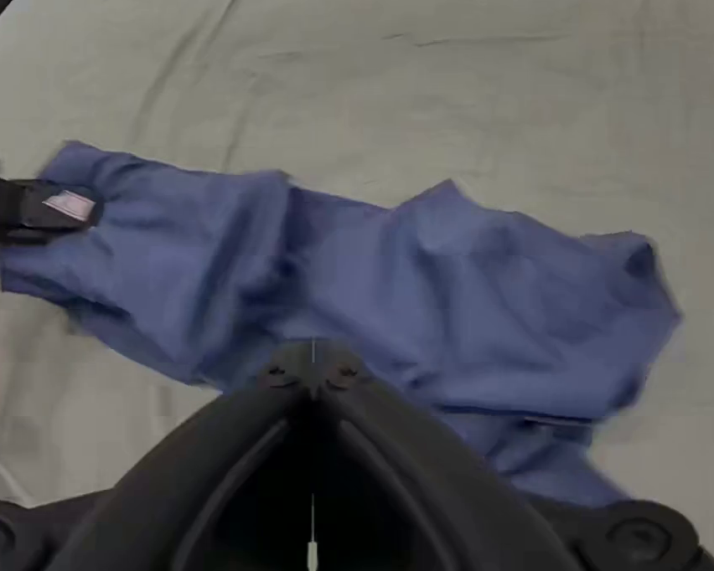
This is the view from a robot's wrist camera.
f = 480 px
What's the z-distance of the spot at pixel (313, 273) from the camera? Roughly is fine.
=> approximately 29 cm
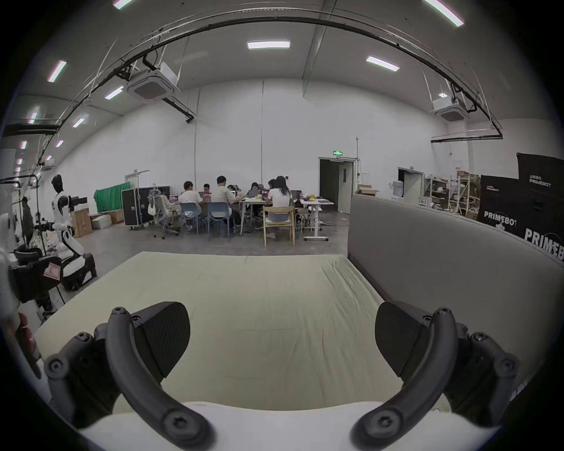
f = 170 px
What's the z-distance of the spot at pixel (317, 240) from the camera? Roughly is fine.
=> approximately 333 cm
